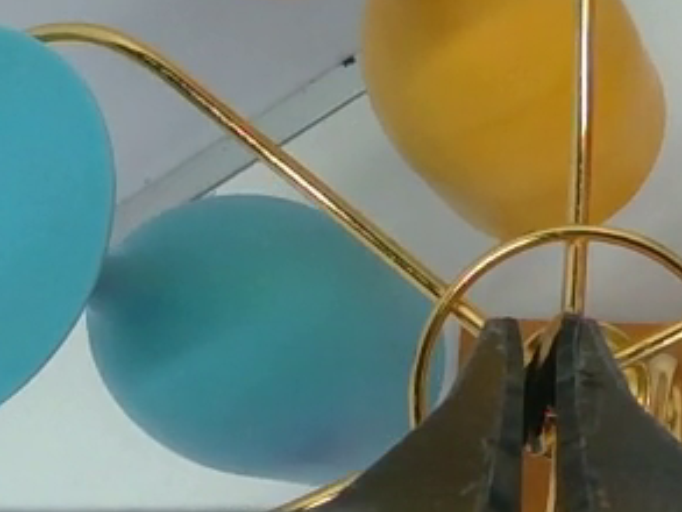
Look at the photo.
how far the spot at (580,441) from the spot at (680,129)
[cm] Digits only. 43.6
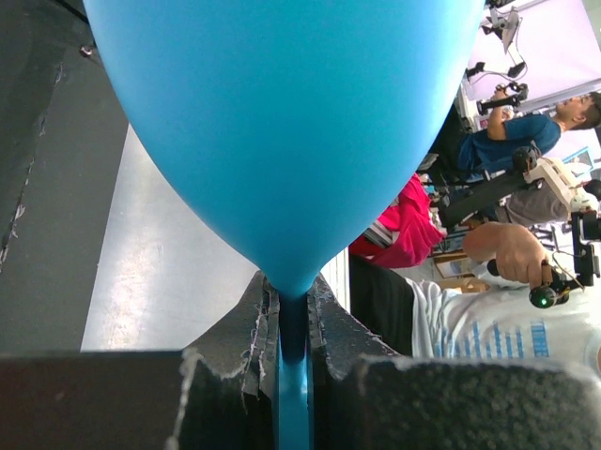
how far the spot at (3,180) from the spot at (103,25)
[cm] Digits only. 28.2
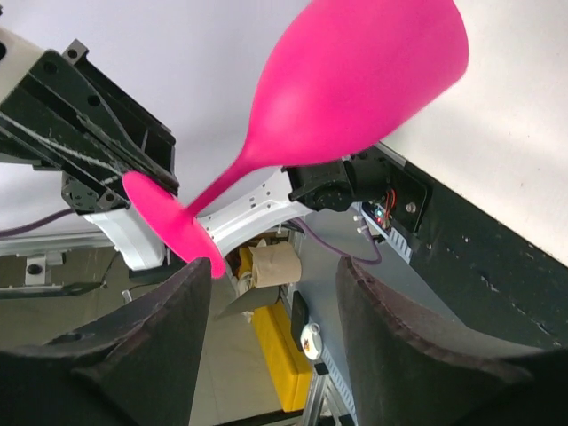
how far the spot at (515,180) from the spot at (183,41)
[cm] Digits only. 57.4
